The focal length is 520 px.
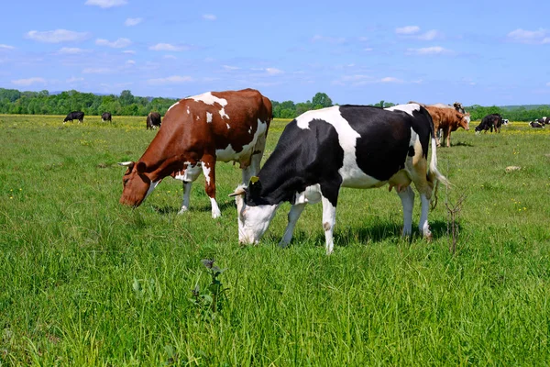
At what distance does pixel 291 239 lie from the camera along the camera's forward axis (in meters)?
7.40

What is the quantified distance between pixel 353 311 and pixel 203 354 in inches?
51.5

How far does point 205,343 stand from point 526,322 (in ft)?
7.52

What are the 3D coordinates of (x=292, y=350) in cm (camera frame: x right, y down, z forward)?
(12, 108, 341)

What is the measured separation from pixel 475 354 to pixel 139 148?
65.9 ft

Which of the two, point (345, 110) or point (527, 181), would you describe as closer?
point (345, 110)

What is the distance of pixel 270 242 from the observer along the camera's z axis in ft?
22.6

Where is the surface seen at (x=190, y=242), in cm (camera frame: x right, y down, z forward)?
(-105, 73, 647)

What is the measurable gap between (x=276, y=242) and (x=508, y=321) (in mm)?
3624

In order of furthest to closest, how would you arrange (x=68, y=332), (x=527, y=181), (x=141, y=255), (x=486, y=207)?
1. (x=527, y=181)
2. (x=486, y=207)
3. (x=141, y=255)
4. (x=68, y=332)

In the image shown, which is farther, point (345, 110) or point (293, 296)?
point (345, 110)

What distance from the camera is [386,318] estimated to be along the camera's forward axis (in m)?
4.04

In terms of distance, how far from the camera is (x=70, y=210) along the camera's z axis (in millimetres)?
8547

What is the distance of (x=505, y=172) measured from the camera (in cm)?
1454

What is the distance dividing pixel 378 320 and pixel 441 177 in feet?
14.3

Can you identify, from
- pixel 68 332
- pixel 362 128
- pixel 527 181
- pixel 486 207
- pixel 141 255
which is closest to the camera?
pixel 68 332

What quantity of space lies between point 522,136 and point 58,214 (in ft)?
92.8

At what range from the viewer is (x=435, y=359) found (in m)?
3.31

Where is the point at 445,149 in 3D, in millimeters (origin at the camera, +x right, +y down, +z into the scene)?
(7527, -1522, 23188)

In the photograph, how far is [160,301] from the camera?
421 cm

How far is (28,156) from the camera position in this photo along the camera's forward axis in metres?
17.8

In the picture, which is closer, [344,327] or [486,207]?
[344,327]

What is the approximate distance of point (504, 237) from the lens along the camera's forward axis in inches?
285
